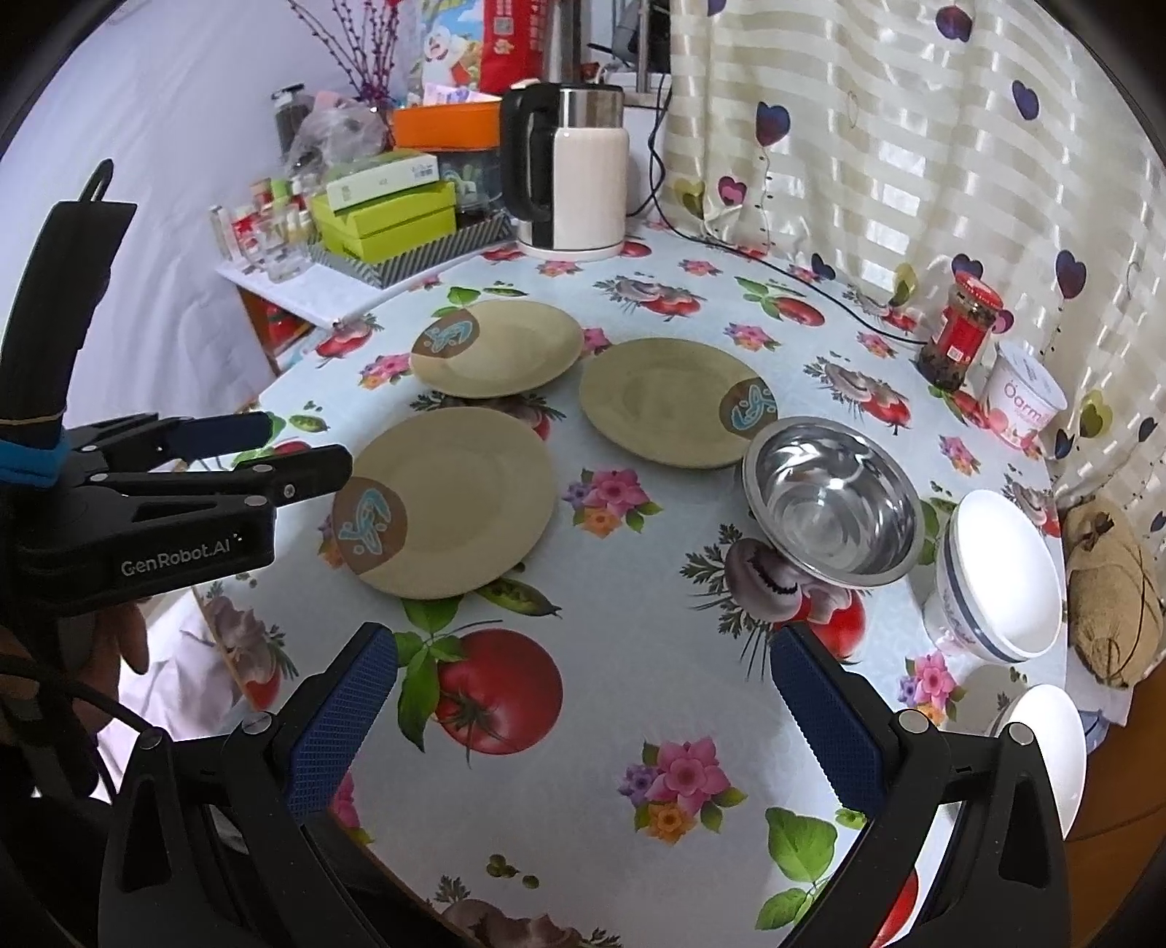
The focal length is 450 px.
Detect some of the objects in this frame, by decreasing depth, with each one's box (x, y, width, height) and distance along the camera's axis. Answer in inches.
green box: [312, 182, 144, 82]; 18.0 in
white electric kettle: [500, 82, 129, 179]; 15.4 in
beige plate: [410, 299, 173, 100]; 14.7 in
beige plate: [580, 338, 198, 130]; 13.1 in
beige plate: [332, 407, 225, 192]; 10.9 in
stainless steel bowl: [743, 416, 181, 172]; 10.9 in

